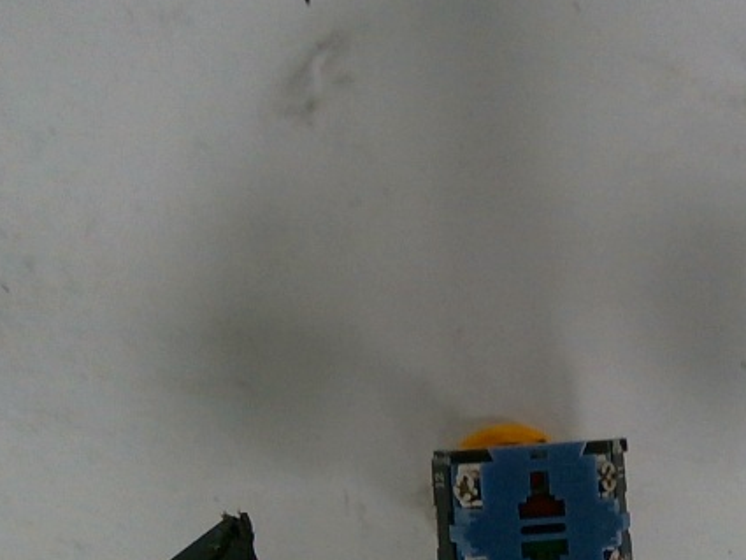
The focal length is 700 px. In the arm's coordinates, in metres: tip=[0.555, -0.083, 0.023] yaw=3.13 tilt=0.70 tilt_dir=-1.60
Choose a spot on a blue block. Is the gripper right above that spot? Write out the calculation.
Blue block: at (536, 529)
Going straight down, the gripper lands at: (512, 519)
Error right in the image ≈ 0.004 m
Error up in the image ≈ -0.002 m
Image right, in the arm's axes = (cos(yaw), sin(yaw)) = (cos(3.13), sin(3.13)) = (-1.000, 0.012)
Image up, in the arm's axes = (-sin(yaw), cos(yaw)) = (-0.012, -1.000)
Move = error right * image right + error up * image up = 0.004 * (-1.000, 0.012) + (-0.002) * (-0.012, -1.000) = (-0.004, 0.002) m
Target = tip + move = (0.555, -0.083) + (-0.004, 0.002) = (0.551, -0.081) m
Distance to move = sqrt((-0.004)^2 + 0.002^2) = 0.004 m
Lined up (within 0.02 m)? 0.004 < 0.02, so yes
